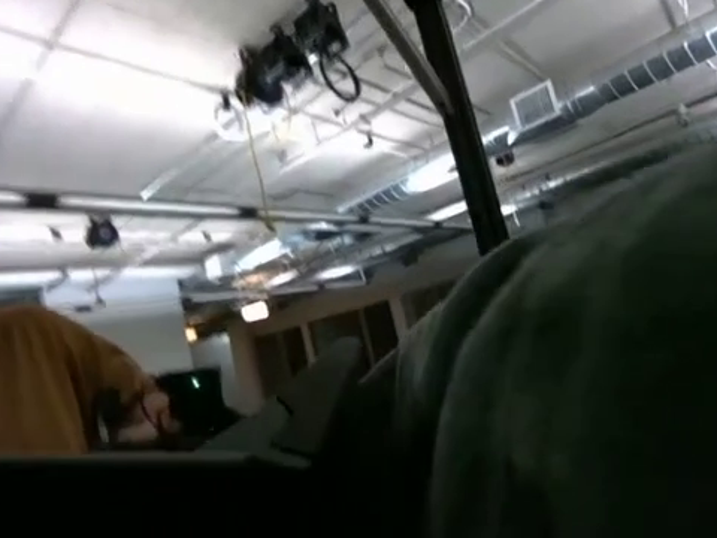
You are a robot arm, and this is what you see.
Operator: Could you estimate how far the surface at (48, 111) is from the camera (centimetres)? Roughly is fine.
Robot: The distance between the lens and the surface at (48, 111) is 287 centimetres.
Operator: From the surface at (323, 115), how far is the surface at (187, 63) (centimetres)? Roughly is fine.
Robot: The segment joining the surface at (323, 115) and the surface at (187, 63) has a length of 110 centimetres.
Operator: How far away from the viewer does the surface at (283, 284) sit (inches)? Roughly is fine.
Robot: The range from the camera to the surface at (283, 284) is 219 inches.
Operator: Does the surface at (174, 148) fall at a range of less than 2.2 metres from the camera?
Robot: No.
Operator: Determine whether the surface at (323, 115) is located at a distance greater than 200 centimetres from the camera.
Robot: Yes.
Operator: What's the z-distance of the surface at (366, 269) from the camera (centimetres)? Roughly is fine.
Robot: The depth of the surface at (366, 269) is 572 centimetres.
